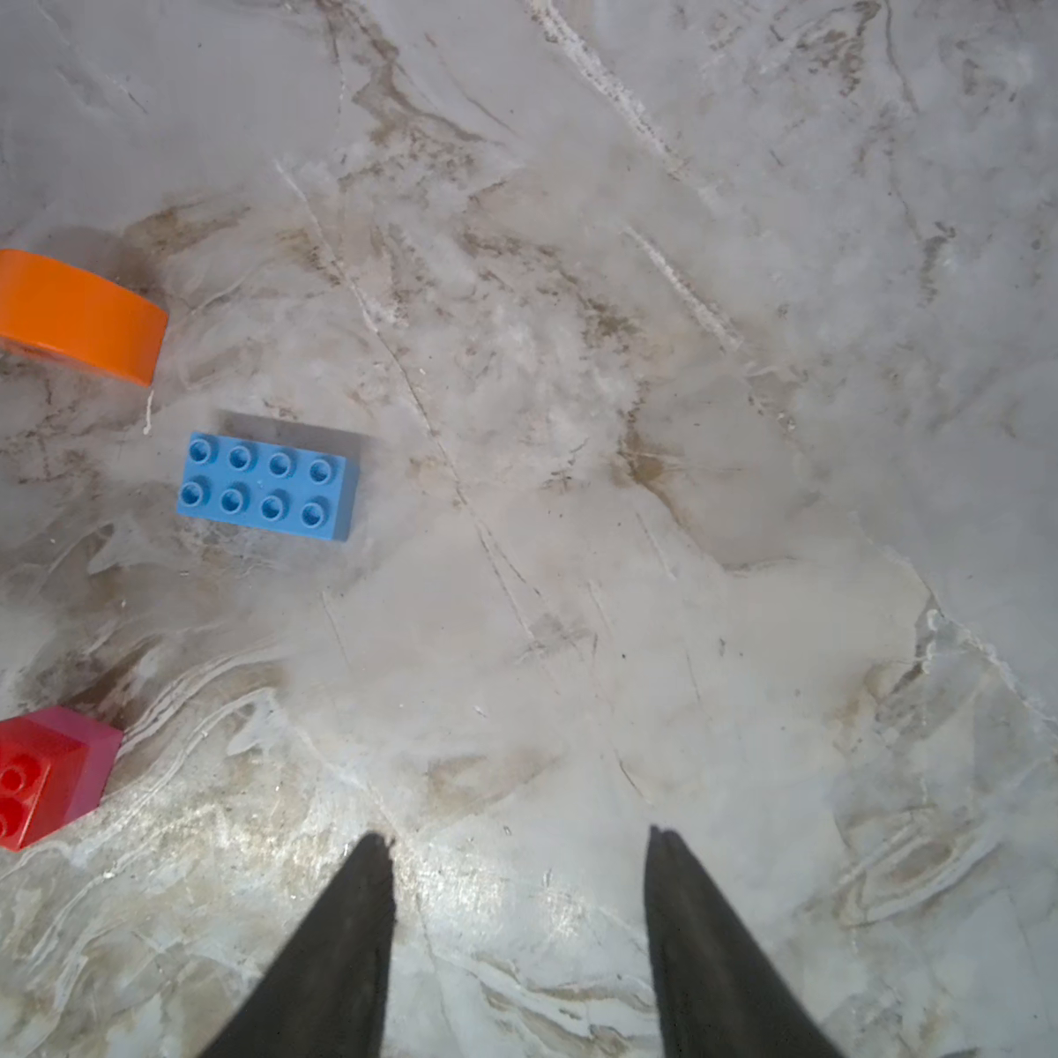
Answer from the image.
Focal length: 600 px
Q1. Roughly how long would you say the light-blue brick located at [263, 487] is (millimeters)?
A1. around 68mm

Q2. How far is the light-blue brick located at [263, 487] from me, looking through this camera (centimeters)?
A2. around 23.6cm

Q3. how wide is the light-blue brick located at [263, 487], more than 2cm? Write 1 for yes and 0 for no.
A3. 1

